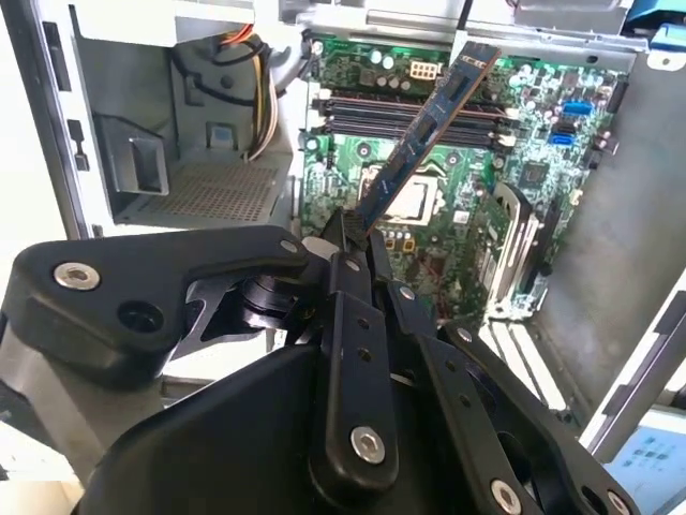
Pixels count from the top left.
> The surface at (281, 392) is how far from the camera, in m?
0.074
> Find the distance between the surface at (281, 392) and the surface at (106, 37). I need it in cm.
18.7
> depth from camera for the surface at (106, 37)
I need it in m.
0.183
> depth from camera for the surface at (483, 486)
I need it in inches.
2.5
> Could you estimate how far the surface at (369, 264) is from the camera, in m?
0.141
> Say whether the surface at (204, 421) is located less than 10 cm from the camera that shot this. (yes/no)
yes
